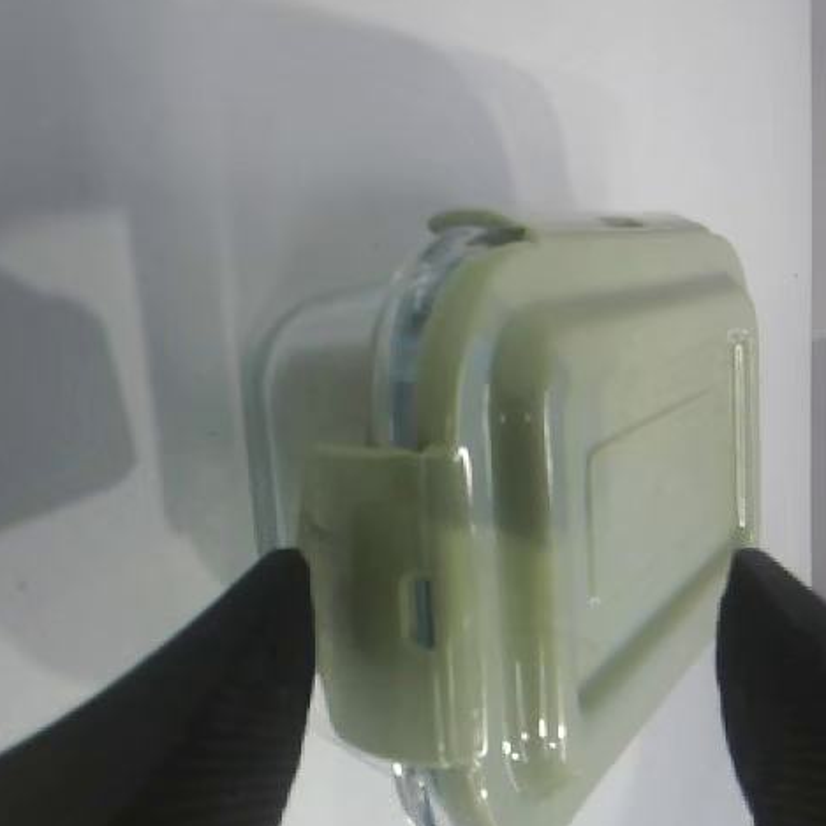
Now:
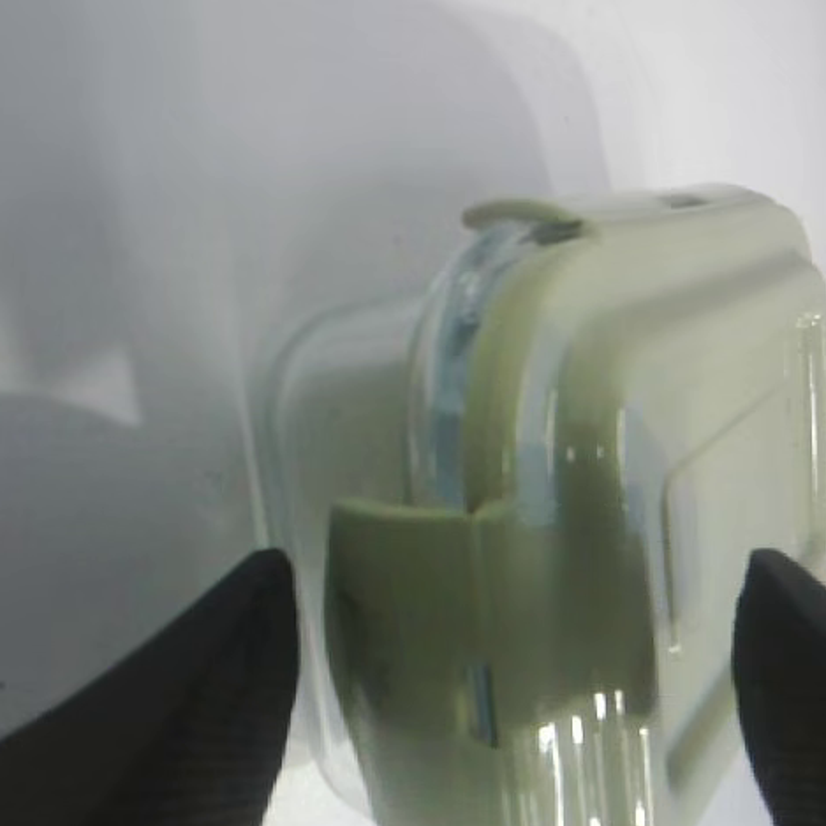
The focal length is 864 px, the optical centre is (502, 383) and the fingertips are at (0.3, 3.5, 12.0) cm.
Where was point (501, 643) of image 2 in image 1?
[436, 557]
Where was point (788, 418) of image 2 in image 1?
[715, 419]
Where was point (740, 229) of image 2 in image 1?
[672, 250]
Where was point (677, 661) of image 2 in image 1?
[594, 610]
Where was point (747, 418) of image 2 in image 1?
[671, 409]
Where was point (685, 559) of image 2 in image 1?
[604, 519]
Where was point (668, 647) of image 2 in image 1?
[587, 596]
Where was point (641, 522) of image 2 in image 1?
[562, 479]
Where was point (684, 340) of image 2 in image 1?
[609, 336]
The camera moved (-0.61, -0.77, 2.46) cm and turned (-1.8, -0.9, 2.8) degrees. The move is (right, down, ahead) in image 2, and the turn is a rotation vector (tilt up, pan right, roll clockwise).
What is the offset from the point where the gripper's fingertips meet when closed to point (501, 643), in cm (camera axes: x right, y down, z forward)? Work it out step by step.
Match in image 1: (436, 557)
Lens distortion: small
Corrected for the turn = (436, 557) rotated by (1.8, 0.9, -2.8) degrees = (458, 531)
Disparity in y = 531 - 643 = -112 px
Pixels from centre = 531 - 383 = 148 px
Depth = (focal length × move down - pixels from centre × move ahead) / disparity = (864 × (-0.77) - 148 × 2.46) / (-112) = (-665.28 - 364.08) / (-112) = -1029.36 / (-112) = 9.2 cm
Right of the camera = (x - centre x) × depth / focal length = (501 - 502) × 9.2 / 864 = 0.0 cm
Down from the camera = (y - centre y) × depth / focal length = (643 - 383) × 9.2 / 864 = 2.8 cm
Offset = (right, down, depth) - fingertips = (0.0, 2.8, 9.2) - (0.3, 3.5, 12.0) = (-0.3, -0.7, -2.8) cm
Is that point where the fingertips would close? maybe
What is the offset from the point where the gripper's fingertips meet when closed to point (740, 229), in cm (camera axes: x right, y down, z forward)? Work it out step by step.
Match in image 1: (672, 250)
Lens distortion: small
Corrected for the turn = (672, 250) rotated by (1.8, 0.9, -2.8) degrees = (680, 213)
Disparity in x = 680 - 740 = -60 px
Pixels from centre = 680 - 502 = 178 px
Depth = (focal length × move right - pixels from centre × move ahead) / disparity = (864 × (-0.61) - 178 × 2.46) / (-60) = (-527.04 - 437.88) / (-60) = -964.92 / (-60) = 16.1 cm
Right of the camera = (x - centre x) × depth / focal length = (740 - 502) × 16.1 / 864 = 4.4 cm
Down from the camera = (y - centre y) × depth / focal length = (229 - 383) × 16.1 / 864 = -2.9 cm
Offset = (right, down, depth) - fingertips = (4.4, -2.9, 16.1) - (0.3, 3.5, 12.0) = (4.1, -6.4, 4.1) cm
Is that point where the fingertips would close? no
